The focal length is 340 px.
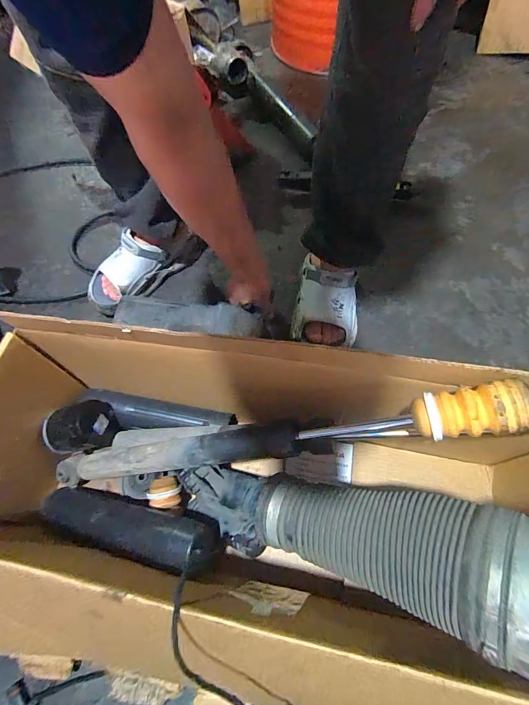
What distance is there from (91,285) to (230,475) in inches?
21.12

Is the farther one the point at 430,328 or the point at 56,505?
the point at 430,328

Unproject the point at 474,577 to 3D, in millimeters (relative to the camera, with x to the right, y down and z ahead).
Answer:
(169, 181, 272)

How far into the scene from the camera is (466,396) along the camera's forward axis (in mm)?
342

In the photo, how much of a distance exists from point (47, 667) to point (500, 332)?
0.922 m

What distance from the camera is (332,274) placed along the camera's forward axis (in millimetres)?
629

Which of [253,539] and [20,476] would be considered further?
[20,476]

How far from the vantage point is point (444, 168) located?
3.064ft

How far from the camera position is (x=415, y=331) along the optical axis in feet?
2.265

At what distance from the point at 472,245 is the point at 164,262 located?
0.717 metres

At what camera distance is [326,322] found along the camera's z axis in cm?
63.9

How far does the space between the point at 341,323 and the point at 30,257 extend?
0.826 meters

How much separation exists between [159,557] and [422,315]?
0.633 meters

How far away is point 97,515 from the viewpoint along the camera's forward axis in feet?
1.606

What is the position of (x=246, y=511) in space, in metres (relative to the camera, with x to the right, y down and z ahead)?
(-0.024, 0.213, 0.451)

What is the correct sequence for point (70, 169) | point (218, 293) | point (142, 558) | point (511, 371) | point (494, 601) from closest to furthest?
1. point (494, 601)
2. point (511, 371)
3. point (142, 558)
4. point (218, 293)
5. point (70, 169)

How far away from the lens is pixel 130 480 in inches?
21.93

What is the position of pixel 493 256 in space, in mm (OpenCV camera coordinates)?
(523, -219, 768)

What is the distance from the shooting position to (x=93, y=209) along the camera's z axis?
3.142 feet

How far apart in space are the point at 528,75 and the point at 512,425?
1.407 meters

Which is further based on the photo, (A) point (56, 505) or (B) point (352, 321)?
(B) point (352, 321)

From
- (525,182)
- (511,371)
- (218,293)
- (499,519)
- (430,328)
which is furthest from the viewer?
(525,182)

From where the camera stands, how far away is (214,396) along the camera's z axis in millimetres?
554
